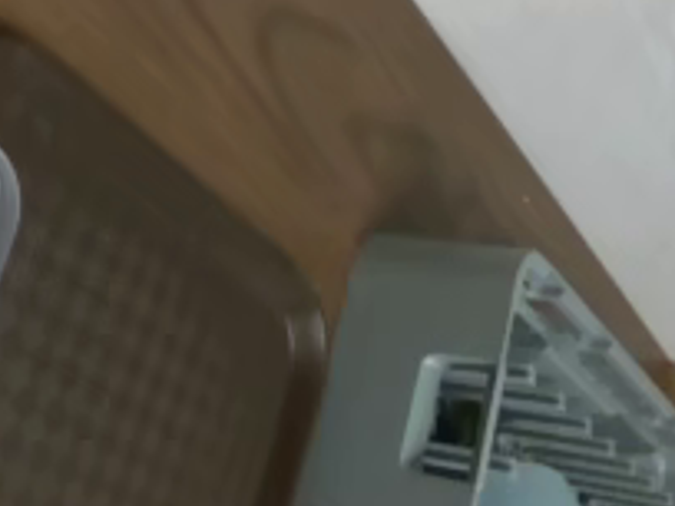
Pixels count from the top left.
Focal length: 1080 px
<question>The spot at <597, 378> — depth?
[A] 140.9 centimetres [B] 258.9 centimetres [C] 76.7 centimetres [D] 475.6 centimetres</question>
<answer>[C] 76.7 centimetres</answer>
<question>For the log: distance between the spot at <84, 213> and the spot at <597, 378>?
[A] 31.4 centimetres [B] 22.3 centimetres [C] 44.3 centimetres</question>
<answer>[C] 44.3 centimetres</answer>
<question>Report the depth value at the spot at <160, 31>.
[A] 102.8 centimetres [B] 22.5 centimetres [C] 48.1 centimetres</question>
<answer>[C] 48.1 centimetres</answer>
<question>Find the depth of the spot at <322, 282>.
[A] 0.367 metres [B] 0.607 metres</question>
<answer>[B] 0.607 metres</answer>
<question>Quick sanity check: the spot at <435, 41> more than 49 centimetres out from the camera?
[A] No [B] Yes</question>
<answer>[B] Yes</answer>
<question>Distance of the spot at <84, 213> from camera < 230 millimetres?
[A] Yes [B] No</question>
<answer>[B] No</answer>
